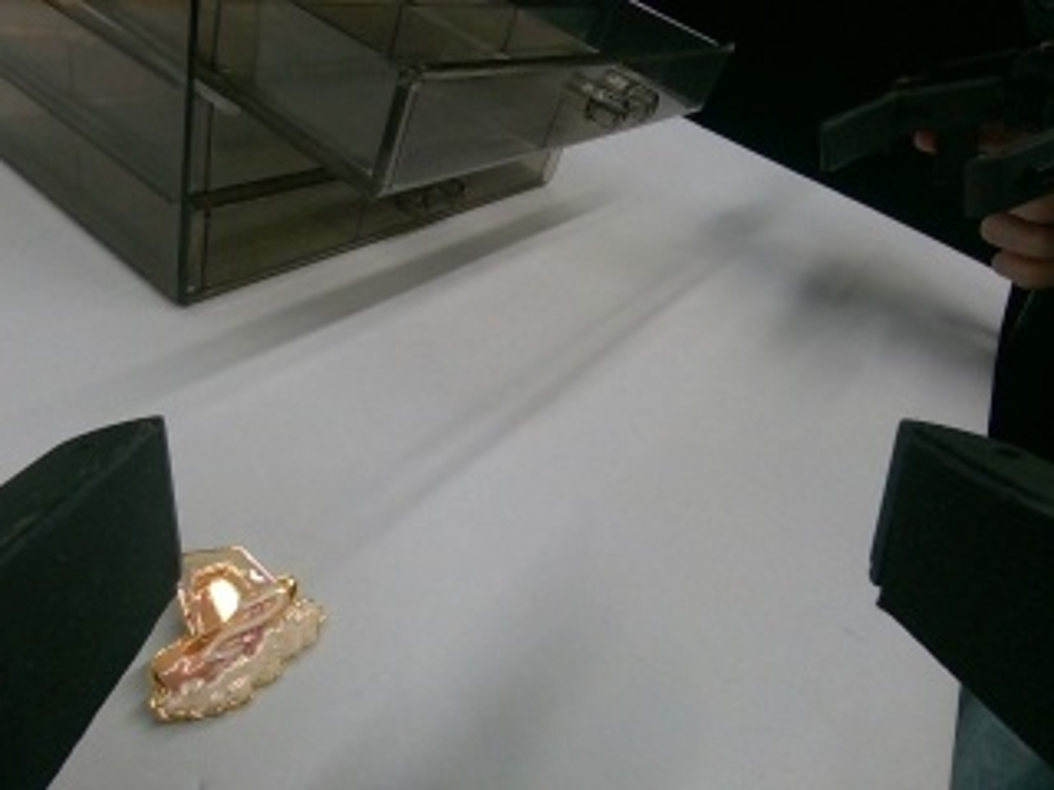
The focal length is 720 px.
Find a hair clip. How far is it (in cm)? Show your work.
Pixel: (232, 640)
Opposite edges: (214, 716), (261, 565)
Size in pixels = √((261 − 214)² + (716 − 565)²) = 158 px
True size ≈ 3.1 cm
Depth = focal length × true size ÷ size in pixels = 720 × 3.1 ÷ 158 = 14.1 cm
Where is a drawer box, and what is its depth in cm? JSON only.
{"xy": [307, 113], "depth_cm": 17.2}
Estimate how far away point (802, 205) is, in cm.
50.6
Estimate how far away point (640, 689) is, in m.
0.175
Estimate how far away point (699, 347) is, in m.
0.313
